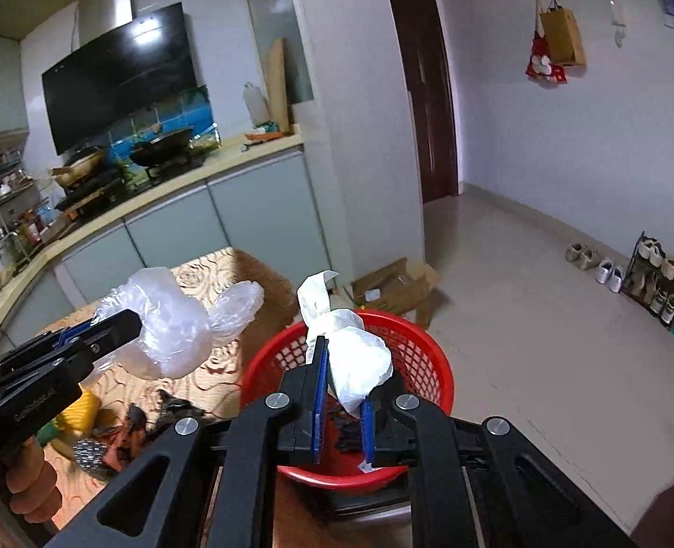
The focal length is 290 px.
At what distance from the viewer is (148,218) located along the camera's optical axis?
91.1 cm

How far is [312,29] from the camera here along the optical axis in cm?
60.6

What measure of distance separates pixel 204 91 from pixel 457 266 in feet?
5.33

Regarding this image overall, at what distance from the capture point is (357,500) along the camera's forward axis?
30.2 centimetres

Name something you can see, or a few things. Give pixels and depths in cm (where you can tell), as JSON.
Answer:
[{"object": "red basket", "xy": [420, 357], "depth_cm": 29.9}, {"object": "shoe rack", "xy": [658, 281]}, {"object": "cardboard box", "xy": [392, 286], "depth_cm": 108.5}, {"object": "steel scrubber", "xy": [91, 454]}, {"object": "crumpled white tissue", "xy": [355, 357], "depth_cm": 9.9}]

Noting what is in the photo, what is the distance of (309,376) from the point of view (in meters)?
0.09

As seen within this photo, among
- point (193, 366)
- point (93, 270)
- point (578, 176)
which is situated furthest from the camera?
point (578, 176)

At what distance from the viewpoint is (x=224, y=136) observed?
1.36 m

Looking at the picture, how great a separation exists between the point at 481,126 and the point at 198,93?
6.051 ft

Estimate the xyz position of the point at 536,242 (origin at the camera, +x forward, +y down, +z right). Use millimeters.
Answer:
(1475, -195, 1209)

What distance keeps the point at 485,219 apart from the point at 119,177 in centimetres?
221.3

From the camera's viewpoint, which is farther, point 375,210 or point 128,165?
point 128,165

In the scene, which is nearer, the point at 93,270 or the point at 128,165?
the point at 93,270

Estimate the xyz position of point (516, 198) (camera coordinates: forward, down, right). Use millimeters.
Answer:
(1738, -532, 1261)

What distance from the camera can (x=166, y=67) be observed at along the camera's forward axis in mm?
966

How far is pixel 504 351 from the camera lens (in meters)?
0.97

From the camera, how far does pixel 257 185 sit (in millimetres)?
1036

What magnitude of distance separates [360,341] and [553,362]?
1.15 m
